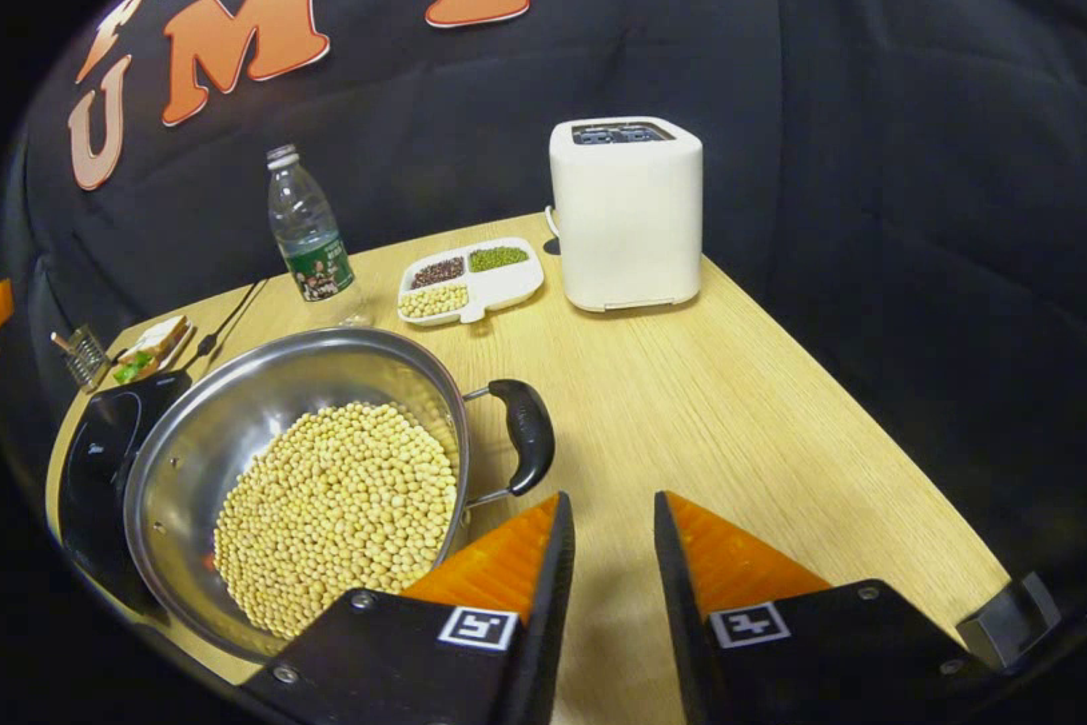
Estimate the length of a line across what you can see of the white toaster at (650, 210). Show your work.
Real size ≈ 11.1 cm
Edge pixels: (557, 217), (701, 207)
Size in pixels = √((701 − 557)² + (217 − 207)²) = 144 px
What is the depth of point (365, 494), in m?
0.210
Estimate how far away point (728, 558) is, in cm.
9.3
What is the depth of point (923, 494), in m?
0.184
